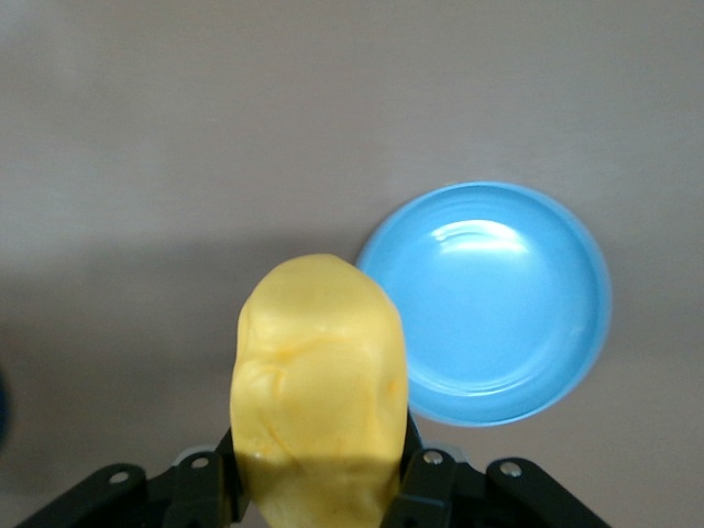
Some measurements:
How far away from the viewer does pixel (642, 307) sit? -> It's 34.5 centimeters away.
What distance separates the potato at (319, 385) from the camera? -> I'd say 11.0 centimeters.
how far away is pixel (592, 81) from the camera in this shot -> It's 33.0 centimeters away.
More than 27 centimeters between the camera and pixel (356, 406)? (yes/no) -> No
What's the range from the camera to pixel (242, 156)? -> Looks like 36.3 centimeters.
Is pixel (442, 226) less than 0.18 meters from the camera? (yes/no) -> No
